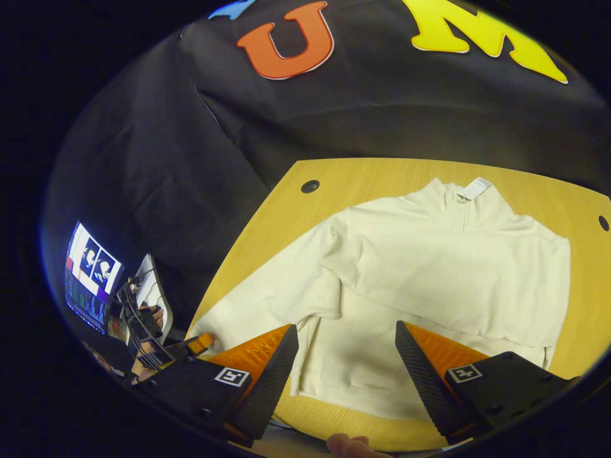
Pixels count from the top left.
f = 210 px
1. At what distance from the camera does the point at (457,208) appear?
About 31.7 centimeters.
2. Which object, the point at (334,236) or the point at (335,276), has more distance to the camera?
The point at (334,236).
3. Depth check: which is nearer the camera, the point at (284,312) or the point at (477,325)?
The point at (477,325).
4. From this vantage point, how far off is the point at (472,225)?
About 28.0 centimeters.
5. 10 centimeters: is the point at (485,127) farther than that from the camera?
Yep.
6. How long would a straight line from the point at (334,236) to the point at (472,225) be?
About 26.9 centimeters.
